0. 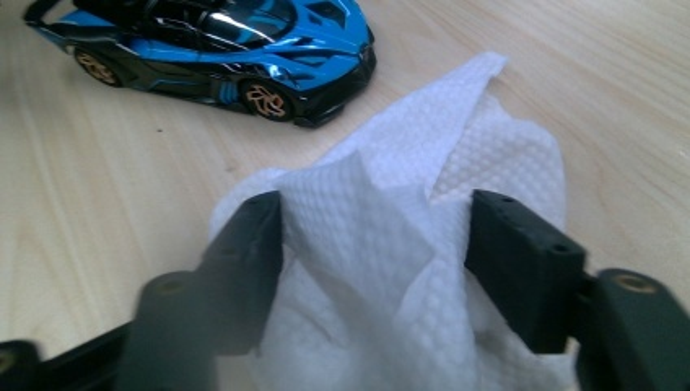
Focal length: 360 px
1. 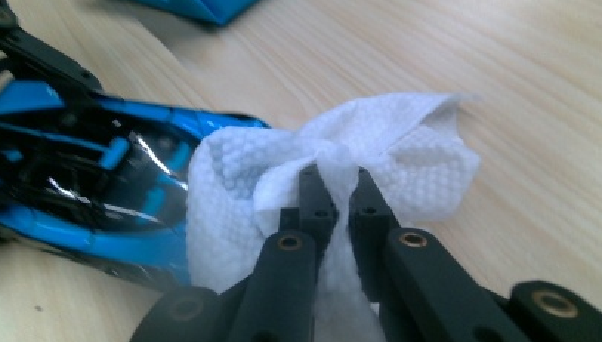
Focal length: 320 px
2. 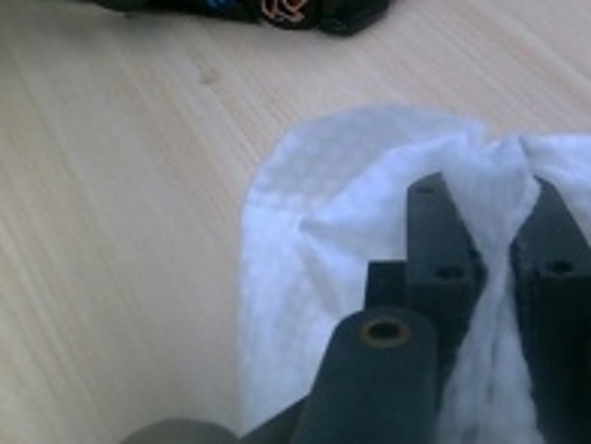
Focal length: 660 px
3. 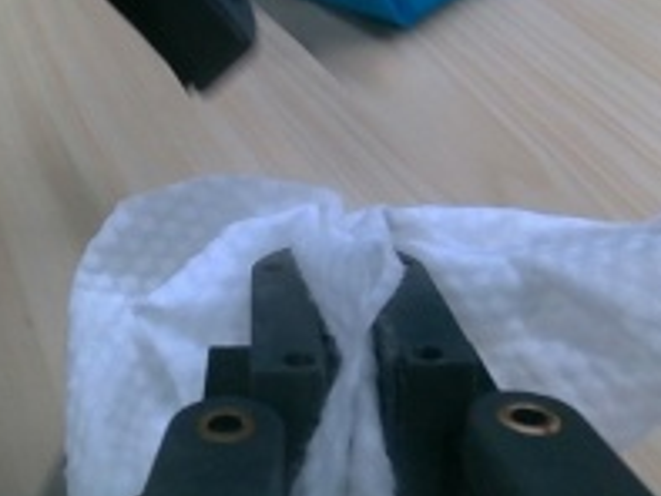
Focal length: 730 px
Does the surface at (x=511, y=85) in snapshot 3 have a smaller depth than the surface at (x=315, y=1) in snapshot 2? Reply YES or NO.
NO

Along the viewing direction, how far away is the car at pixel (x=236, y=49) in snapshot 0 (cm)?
13.8 centimeters

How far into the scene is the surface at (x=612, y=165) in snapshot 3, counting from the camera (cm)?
22.6 centimeters

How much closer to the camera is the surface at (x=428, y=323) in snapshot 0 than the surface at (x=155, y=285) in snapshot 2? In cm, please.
8.4 centimeters

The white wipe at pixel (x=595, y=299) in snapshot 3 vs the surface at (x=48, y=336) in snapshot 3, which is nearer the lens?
the white wipe at pixel (x=595, y=299) in snapshot 3

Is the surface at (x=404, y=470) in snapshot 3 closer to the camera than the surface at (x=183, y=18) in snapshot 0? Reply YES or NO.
YES

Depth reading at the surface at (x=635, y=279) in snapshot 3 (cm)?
9.8 centimeters

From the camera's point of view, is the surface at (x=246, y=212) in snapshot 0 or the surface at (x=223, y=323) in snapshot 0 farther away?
the surface at (x=246, y=212) in snapshot 0

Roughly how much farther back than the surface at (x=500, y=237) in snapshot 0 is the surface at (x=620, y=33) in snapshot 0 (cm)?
7.3 centimeters

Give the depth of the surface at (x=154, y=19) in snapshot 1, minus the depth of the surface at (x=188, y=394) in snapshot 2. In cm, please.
6.5 centimeters

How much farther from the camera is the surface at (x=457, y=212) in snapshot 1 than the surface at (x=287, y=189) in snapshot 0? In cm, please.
2.6 centimeters

